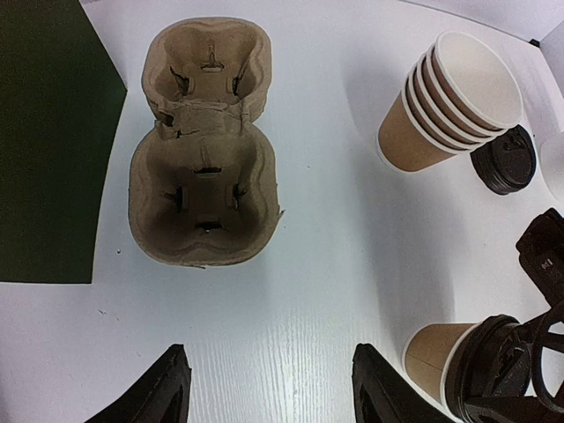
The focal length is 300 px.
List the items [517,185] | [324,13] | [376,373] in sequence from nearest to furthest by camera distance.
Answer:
[376,373], [517,185], [324,13]

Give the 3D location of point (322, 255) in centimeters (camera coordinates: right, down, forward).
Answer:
(4.6, 4.5, 27.3)

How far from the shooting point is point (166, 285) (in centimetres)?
25.4

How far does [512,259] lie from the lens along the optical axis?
0.953 ft

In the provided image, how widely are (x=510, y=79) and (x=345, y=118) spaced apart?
17.7cm

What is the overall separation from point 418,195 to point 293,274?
0.16 m

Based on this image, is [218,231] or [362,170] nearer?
[218,231]

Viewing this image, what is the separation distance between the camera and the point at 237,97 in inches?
10.23

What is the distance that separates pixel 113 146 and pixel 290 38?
0.801 feet

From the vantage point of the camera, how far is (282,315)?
257 millimetres

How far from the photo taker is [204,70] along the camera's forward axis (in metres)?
0.26

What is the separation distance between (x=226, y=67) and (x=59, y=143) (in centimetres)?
16.6

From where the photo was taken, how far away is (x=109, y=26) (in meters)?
0.32

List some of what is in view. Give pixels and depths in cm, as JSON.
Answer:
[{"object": "cup", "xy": [434, 358], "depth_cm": 19.5}, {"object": "pulp carrier tray", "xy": [203, 149], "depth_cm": 22.4}]

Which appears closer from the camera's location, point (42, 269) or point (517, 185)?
point (42, 269)

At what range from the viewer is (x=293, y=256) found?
27.0 cm

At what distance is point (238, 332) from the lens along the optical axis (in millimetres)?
250

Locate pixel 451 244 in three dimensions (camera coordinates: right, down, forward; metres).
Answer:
(0.195, 0.042, 0.287)
